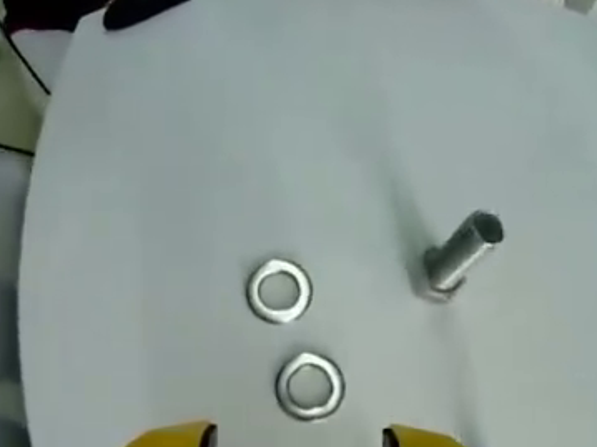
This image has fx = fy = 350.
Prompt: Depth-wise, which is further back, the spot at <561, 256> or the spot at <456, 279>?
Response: the spot at <561, 256>

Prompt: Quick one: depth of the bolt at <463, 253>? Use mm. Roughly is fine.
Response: 148 mm

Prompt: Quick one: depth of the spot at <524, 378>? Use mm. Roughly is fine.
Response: 165 mm

